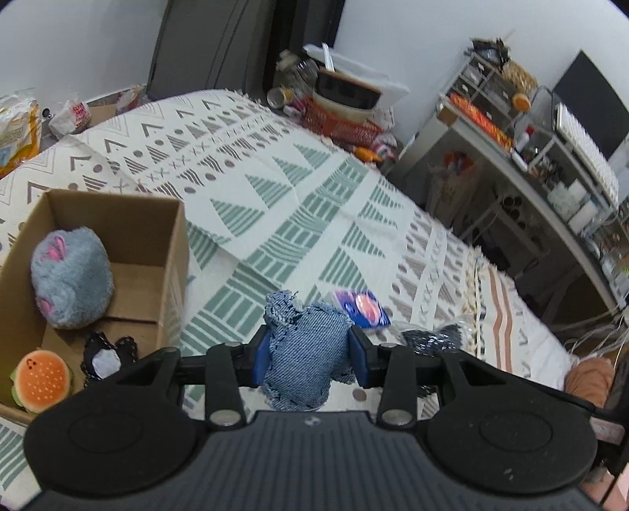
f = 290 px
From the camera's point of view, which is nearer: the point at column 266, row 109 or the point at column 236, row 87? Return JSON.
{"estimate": "point at column 266, row 109"}
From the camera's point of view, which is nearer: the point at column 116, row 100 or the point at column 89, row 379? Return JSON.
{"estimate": "point at column 89, row 379"}
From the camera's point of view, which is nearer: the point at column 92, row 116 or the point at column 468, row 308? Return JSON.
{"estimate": "point at column 468, row 308"}
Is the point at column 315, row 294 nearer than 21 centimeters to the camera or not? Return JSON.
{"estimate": false}
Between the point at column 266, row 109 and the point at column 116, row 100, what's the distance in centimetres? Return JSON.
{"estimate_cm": 106.9}
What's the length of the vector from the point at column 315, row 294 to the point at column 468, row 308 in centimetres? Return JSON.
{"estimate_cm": 29.9}
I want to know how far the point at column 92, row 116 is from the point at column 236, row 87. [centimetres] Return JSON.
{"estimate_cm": 70.3}
